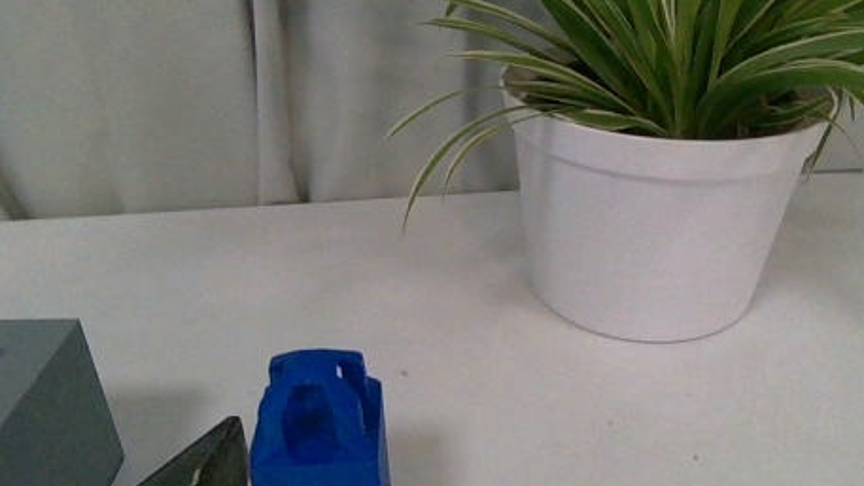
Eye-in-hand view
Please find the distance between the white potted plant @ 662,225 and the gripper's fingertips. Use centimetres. roughly 30.0 centimeters
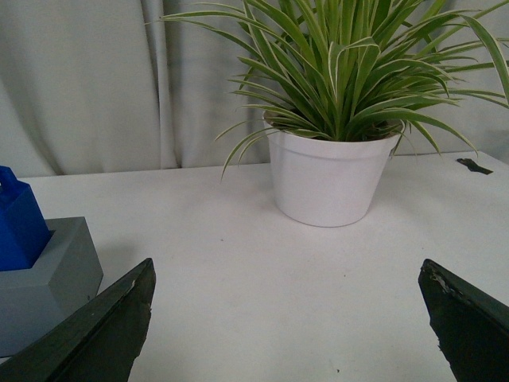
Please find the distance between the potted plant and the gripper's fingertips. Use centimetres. roughly 29.3 centimeters
